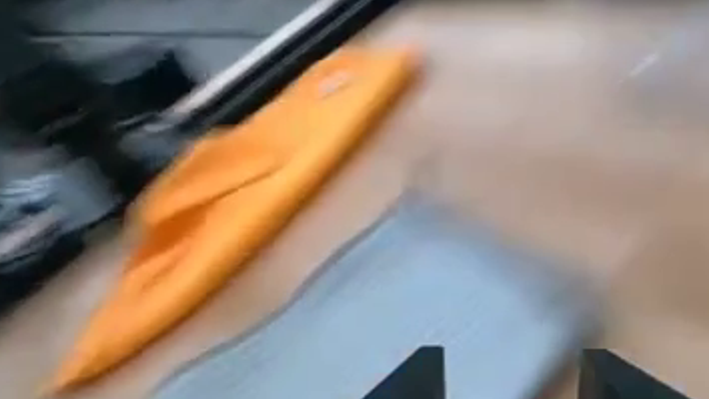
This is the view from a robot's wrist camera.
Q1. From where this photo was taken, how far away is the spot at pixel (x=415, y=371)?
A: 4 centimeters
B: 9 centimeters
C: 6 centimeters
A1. B

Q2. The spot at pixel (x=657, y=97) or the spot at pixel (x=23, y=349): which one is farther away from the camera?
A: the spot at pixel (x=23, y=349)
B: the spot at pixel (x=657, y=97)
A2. A

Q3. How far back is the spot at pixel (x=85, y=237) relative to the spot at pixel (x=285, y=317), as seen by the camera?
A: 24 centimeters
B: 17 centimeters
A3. A

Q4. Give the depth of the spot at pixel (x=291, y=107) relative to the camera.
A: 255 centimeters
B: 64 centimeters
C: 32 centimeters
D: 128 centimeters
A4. B

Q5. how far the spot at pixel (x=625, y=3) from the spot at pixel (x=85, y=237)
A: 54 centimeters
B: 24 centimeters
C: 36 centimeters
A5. A

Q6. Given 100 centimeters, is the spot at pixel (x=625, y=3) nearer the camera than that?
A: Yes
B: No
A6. A

